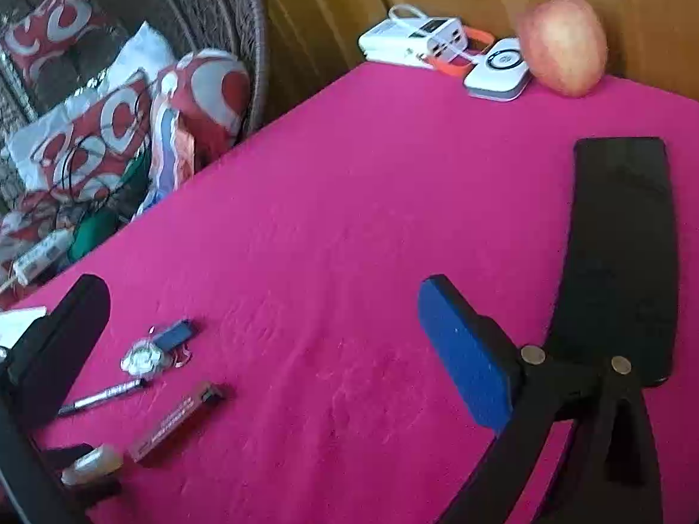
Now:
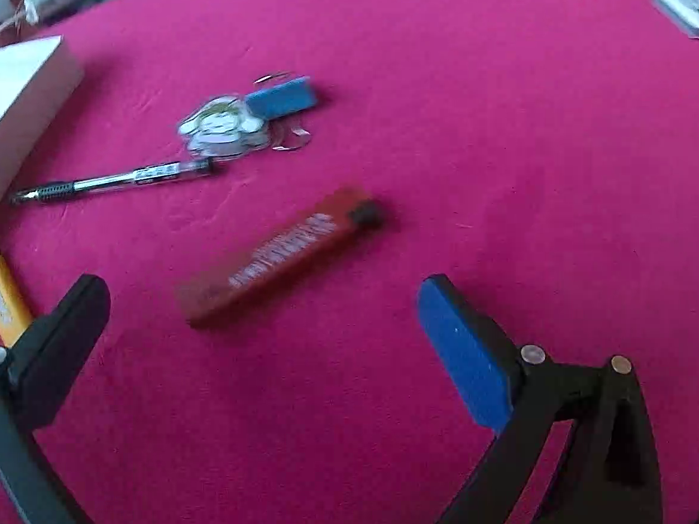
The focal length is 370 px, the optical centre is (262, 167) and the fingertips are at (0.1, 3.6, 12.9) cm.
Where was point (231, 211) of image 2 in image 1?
[156, 405]
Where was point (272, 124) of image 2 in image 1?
[171, 351]
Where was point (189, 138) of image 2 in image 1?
[128, 369]
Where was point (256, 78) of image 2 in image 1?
[156, 327]
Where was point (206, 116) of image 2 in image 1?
[134, 354]
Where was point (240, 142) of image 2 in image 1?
[155, 366]
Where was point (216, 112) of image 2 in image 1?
[139, 351]
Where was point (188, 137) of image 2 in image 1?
[127, 368]
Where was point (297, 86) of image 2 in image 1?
[178, 327]
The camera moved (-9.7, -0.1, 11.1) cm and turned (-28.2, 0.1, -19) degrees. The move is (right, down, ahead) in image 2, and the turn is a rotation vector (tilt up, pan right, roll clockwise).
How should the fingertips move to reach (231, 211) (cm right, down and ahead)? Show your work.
In image 1: (156, 405)
Lens distortion: too large to triangulate
Estimated depth ≈ 15.9 cm
Right of the camera = (x − centre x) × depth ÷ focal length = (231 − 262) × 15.9 ÷ 370 = -1.3 cm
Down from the camera = (y − centre y) × depth ÷ focal length = (211 − 167) × 15.9 ÷ 370 = 1.9 cm
Offset = (right, down, depth) − fingertips = (-1.3, 1.9, 15.9) − (0.1, 3.6, 12.9) = (-1.4, -1.7, 3.0) cm
Between the fingers? no
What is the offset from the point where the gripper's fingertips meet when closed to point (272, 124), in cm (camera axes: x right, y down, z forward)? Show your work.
In image 1: (171, 351)
Lens distortion: too large to triangulate
Estimated depth ≈ 17.9 cm
Right of the camera = (x − centre x) × depth ÷ focal length = (272 − 262) × 17.9 ÷ 370 = 0.5 cm
Down from the camera = (y − centre y) × depth ÷ focal length = (124 − 167) × 17.9 ÷ 370 = -2.1 cm
Offset = (right, down, depth) − fingertips = (0.5, -2.1, 17.9) − (0.1, 3.6, 12.9) = (0.4, -5.7, 5.0) cm
Between the fingers? no
